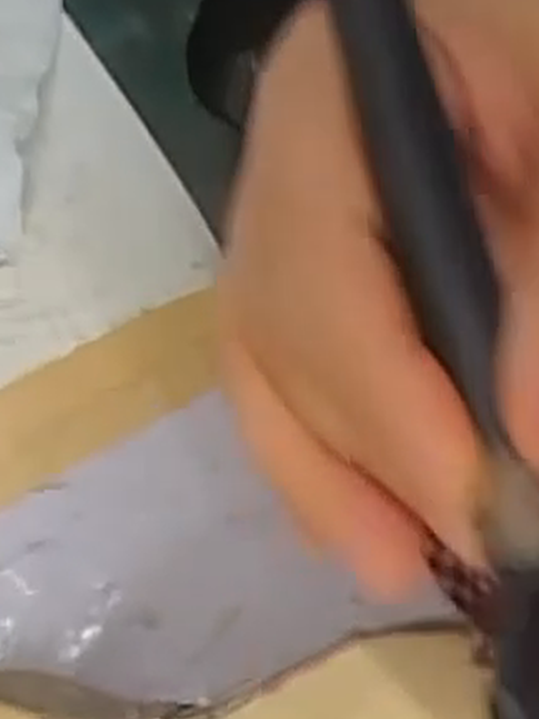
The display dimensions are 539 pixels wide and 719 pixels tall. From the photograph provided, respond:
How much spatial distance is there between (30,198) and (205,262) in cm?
6.0

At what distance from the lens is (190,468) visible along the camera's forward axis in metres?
0.380

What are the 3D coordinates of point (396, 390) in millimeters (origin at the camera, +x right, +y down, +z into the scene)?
(18, 4, 180)

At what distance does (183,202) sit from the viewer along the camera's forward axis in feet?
1.373

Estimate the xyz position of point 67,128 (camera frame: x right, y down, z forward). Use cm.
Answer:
(-6.7, -7.7, 41.7)

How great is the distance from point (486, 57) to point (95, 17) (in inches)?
44.60

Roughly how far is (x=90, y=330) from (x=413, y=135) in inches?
9.07

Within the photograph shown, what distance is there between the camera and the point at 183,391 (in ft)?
1.287

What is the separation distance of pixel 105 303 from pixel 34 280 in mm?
24

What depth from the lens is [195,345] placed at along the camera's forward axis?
15.80 inches

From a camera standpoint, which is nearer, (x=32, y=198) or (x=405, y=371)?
(x=405, y=371)

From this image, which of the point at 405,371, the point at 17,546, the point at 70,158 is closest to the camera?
the point at 405,371

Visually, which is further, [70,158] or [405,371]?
[70,158]

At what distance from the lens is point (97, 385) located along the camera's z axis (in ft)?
1.285

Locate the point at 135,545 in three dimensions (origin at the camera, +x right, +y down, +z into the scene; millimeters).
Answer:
(-40, 55, 375)

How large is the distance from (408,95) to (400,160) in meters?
0.011

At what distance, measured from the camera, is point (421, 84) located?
18.9 cm

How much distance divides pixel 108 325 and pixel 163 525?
6.9 centimetres

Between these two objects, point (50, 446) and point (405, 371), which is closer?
point (405, 371)

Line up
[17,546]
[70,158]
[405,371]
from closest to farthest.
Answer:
[405,371], [17,546], [70,158]

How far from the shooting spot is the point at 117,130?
0.421 metres

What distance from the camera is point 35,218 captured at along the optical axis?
1.327 ft

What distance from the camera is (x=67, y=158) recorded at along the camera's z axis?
1.356 ft
